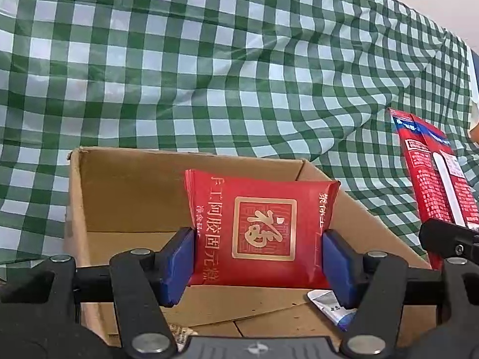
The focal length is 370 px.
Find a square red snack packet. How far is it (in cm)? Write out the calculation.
Position in the image: (258, 231)
Endpoints: (259, 286), (262, 180)
Apparent size = √((262 - 259)² + (286 - 180)²) = 106 px
Real size ≈ 4.7 cm
Depth = focal length × real size / apparent size = 370 × 4.7 / 106 = 16.4 cm
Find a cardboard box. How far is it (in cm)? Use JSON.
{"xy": [126, 200], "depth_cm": 36.0}
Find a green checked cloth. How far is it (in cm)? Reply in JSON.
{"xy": [47, 17], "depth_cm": 45.2}
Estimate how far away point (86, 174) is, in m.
0.322
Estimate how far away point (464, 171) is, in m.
1.065
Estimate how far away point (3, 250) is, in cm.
30.8
